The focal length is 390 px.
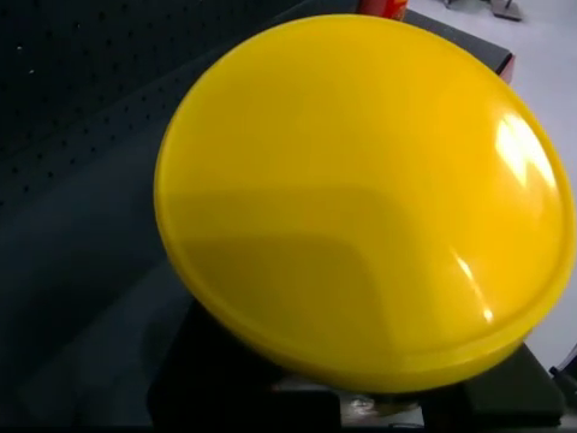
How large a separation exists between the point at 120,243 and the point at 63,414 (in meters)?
0.144

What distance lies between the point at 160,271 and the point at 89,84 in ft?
0.634

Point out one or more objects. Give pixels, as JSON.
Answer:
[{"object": "lid", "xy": [368, 206]}]

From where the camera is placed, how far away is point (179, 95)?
19.02 inches

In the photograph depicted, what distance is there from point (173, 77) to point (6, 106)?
18.1 cm

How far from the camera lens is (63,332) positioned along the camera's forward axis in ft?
1.007

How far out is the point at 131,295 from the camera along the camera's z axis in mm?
329

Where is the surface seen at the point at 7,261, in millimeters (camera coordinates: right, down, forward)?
(-240, 39, 345)

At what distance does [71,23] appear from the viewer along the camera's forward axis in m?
0.339

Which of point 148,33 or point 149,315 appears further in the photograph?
point 148,33

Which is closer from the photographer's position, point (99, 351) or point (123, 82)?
point (99, 351)

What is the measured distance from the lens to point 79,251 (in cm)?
35.5

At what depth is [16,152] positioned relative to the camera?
35.8 cm

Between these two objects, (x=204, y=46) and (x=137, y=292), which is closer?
(x=137, y=292)

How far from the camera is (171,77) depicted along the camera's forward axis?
46.3 cm

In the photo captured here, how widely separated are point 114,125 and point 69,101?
5.9 cm

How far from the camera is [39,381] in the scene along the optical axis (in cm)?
28.3

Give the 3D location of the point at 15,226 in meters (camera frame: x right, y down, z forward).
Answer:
(-0.250, 0.010, 0.369)
